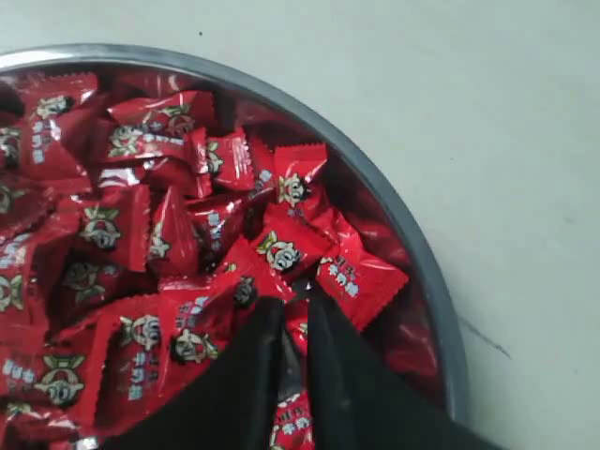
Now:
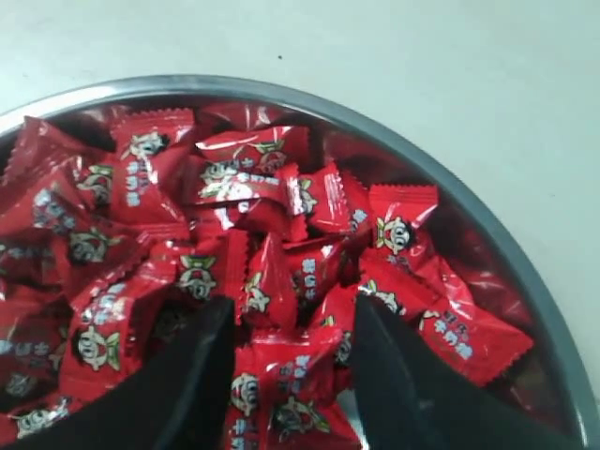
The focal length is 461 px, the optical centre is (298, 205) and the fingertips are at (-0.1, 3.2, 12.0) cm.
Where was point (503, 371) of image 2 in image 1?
[386, 306]
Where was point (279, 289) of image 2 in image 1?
[180, 238]
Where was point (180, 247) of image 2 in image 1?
[84, 201]
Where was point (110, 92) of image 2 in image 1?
[20, 59]
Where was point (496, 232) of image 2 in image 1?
[379, 184]
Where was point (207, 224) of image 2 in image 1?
[114, 181]
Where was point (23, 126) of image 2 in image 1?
out of view
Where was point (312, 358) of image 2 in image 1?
[210, 298]
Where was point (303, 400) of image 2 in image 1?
[197, 333]
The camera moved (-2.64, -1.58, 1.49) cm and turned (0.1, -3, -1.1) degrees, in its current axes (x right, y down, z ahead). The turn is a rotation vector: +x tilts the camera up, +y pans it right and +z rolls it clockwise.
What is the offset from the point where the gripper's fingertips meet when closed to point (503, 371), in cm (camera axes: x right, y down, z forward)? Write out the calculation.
In image 1: (386, 306)
Lens distortion: small
Corrected for the turn = (386, 306) rotated by (-0.1, 3, 1.1) degrees = (409, 310)
Disparity in x = 409 − 503 = -94 px
Pixels from centre = 409 − 298 = 111 px
Depth = (focal length × move right − pixels from centre × move ahead) ÷ disparity = (461 × (-2.64) − 111 × 1.49) ÷ (-94) = (-1217.04 − 165.39) ÷ (-94) = -1382.43 ÷ (-94) = 14.7 cm
Right of the camera = (x − centre x) × depth ÷ focal length = (503 − 298) × 14.7 ÷ 461 = 6.5 cm
Down from the camera = (y − centre y) × depth ÷ focal length = (371 − 205) × 14.7 ÷ 461 = 5.3 cm
From the fingertips = (right, down, depth) − fingertips = (6.5, 5.3, 14.7) − (-0.1, 3.2, 12.0) = (6.6, 2.1, 2.7) cm
Between the fingers? no
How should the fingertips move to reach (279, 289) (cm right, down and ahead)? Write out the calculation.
In image 1: (180, 238)
Lens distortion: small
Corrected for the turn = (180, 238) rotated by (-0.1, 3, 1.1) degrees = (205, 236)
Disparity in x = 205 − 279 = -74 px
Pixels from centre = 205 − 298 = -93 px
Depth = (focal length × move right − pixels from centre × move ahead) ÷ disparity = (461 × (-2.64) − (-93) × 1.49) ÷ (-74) = (-1217.04 − (-138.57)) ÷ (-74) = -1078.47 ÷ (-74) = 14.6 cm
Right of the camera = (x − centre x) × depth ÷ focal length = (279 − 298) × 14.6 ÷ 461 = -0.6 cm
Down from the camera = (y − centre y) × depth ÷ focal length = (289 − 205) × 14.6 ÷ 461 = 2.7 cm
From the fingertips = (right, down, depth) − fingertips = (-0.6, 2.7, 14.6) − (-0.1, 3.2, 12.0) = (-0.5, -0.5, 2.6) cm
Between the fingers? no
